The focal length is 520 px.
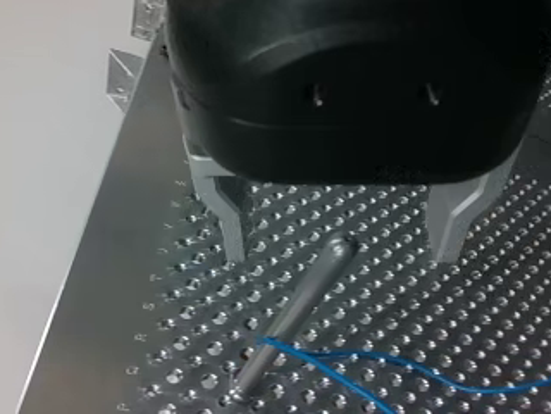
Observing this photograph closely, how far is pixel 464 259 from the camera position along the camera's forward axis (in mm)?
421

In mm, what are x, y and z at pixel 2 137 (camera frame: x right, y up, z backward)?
(-194, 49, -387)

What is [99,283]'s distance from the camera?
32.0 cm

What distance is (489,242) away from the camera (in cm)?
44.5

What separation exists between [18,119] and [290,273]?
9.12 inches

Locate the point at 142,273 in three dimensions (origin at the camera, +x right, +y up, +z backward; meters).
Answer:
(-0.083, -0.042, -0.332)

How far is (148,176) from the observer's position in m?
0.378

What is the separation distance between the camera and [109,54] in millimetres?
466

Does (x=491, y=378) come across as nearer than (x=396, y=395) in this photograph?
No

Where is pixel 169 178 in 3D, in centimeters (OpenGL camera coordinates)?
(-7.6, 2.0, -38.2)

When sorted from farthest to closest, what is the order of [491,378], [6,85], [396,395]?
1. [6,85]
2. [491,378]
3. [396,395]

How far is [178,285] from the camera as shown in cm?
33.4

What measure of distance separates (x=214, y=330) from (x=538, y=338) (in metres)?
0.252

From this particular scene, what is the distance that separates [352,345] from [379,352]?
0.019 metres

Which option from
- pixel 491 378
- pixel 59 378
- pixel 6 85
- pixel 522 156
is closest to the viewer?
pixel 59 378

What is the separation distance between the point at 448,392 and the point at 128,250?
231mm

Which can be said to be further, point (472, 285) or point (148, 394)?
point (472, 285)

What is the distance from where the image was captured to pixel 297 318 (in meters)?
0.226

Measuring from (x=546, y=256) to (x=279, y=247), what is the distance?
0.254m

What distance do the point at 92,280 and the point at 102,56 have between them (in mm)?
234

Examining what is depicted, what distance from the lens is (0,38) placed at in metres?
0.446

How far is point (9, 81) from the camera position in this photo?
16.60 inches

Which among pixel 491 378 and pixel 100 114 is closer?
pixel 491 378
